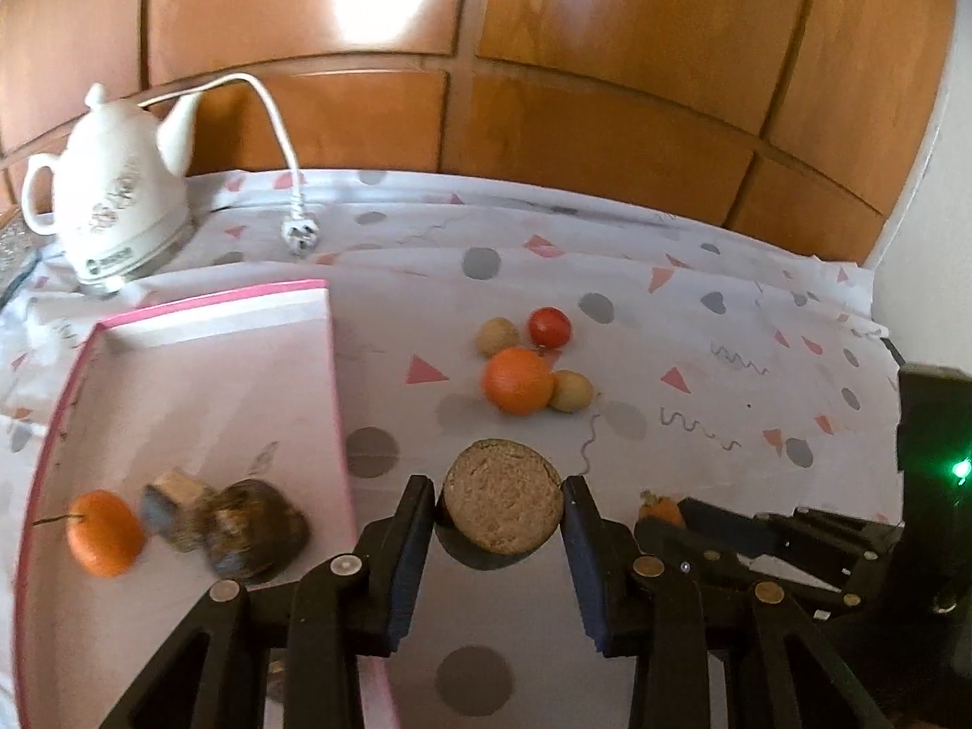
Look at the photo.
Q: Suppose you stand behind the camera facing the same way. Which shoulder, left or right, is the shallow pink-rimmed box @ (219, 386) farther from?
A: right
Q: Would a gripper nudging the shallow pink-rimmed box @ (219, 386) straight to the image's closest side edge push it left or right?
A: left
